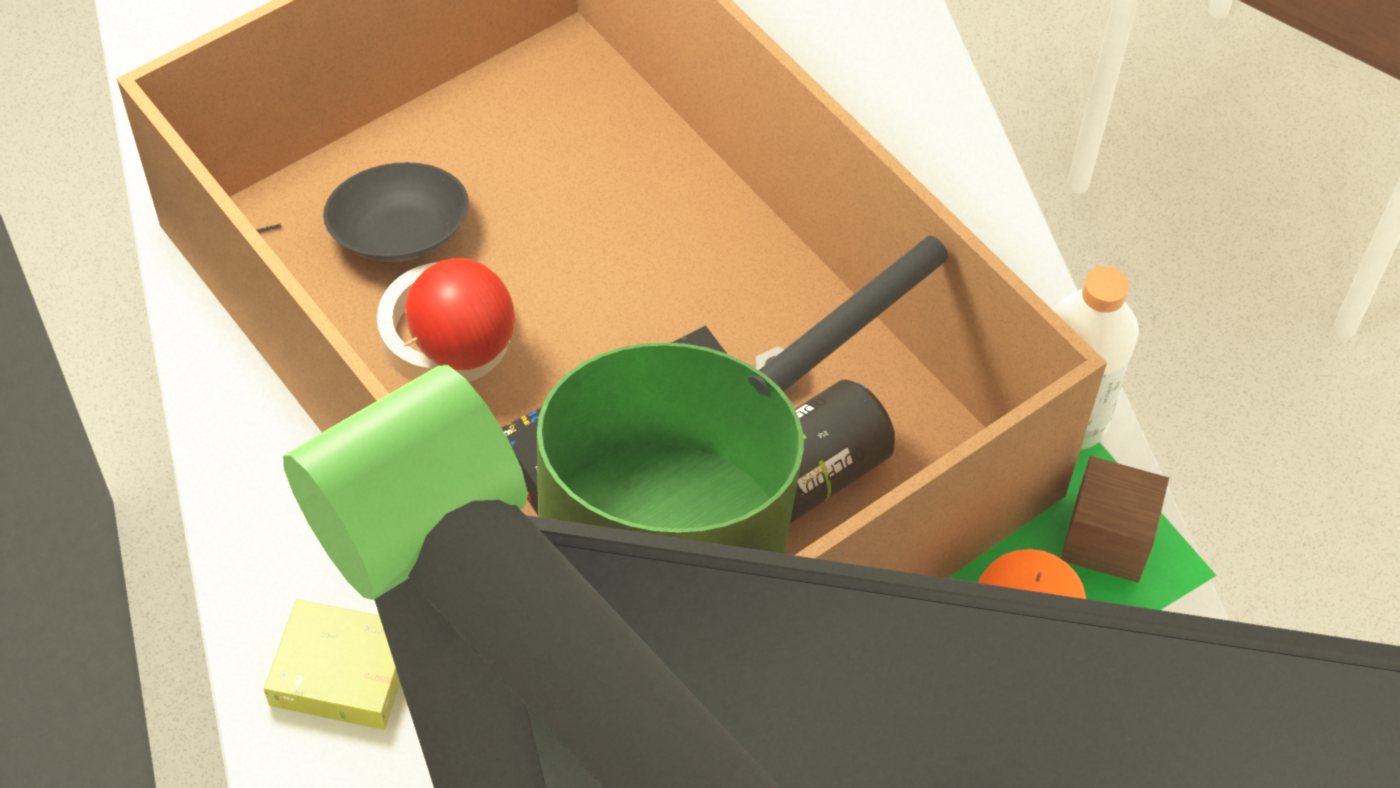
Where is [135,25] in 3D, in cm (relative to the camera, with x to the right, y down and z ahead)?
(-46.7, -30.5, 181.3)

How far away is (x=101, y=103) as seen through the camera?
2.86 meters

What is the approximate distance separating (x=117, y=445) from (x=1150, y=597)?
1440mm

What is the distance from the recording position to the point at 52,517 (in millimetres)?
1982

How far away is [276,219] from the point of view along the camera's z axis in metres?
1.70

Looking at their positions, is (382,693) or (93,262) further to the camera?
(93,262)

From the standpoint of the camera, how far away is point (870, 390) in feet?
5.32

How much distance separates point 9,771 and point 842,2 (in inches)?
35.57

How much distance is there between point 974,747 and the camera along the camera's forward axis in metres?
1.09

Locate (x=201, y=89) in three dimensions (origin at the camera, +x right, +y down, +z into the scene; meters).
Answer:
(-0.365, -0.223, 1.606)

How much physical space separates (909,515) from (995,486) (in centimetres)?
9.3

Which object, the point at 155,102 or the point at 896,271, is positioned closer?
the point at 896,271

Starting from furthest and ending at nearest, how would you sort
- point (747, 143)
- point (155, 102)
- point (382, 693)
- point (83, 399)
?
point (83, 399), point (747, 143), point (155, 102), point (382, 693)

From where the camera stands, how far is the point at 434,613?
0.90 m

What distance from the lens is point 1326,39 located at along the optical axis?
7.770 feet

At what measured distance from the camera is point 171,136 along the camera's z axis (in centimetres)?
152.7

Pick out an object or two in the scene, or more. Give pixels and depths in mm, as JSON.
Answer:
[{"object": "pot", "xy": [696, 429], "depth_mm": 1502}, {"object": "bowl", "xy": [396, 211], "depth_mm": 1701}]

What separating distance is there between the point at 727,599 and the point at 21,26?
2217 millimetres
